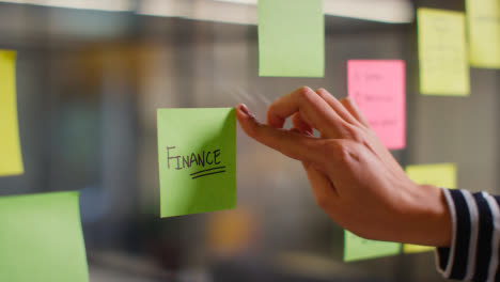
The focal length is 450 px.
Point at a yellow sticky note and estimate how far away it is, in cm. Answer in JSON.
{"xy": [431, 178], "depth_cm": 40.2}
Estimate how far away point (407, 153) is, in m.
0.40
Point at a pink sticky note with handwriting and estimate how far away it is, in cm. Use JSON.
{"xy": [380, 97], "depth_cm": 37.9}
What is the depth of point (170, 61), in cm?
31.4
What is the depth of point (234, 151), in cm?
32.8
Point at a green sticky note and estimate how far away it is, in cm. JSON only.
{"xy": [197, 160], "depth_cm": 31.5}
